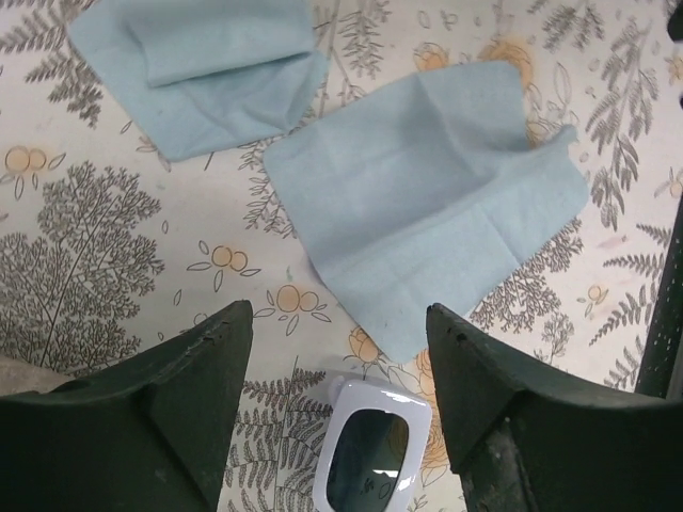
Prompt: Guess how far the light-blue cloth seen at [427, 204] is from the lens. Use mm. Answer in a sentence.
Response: The light-blue cloth seen at [427, 204] is at a depth of 206 mm.

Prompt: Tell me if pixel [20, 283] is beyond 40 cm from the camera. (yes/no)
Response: No

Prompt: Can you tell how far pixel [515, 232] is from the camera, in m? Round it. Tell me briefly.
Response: In camera coordinates, pixel [515, 232] has a depth of 0.21 m.

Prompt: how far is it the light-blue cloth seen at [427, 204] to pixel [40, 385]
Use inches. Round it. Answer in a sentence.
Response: In the real scene, the light-blue cloth seen at [427, 204] and pixel [40, 385] are separated by 8 in, point to point.

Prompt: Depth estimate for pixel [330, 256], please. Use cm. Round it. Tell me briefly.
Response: The camera sees pixel [330, 256] at a depth of 20 cm.

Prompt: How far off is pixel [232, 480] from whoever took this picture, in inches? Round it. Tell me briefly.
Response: The depth of pixel [232, 480] is 8 in.

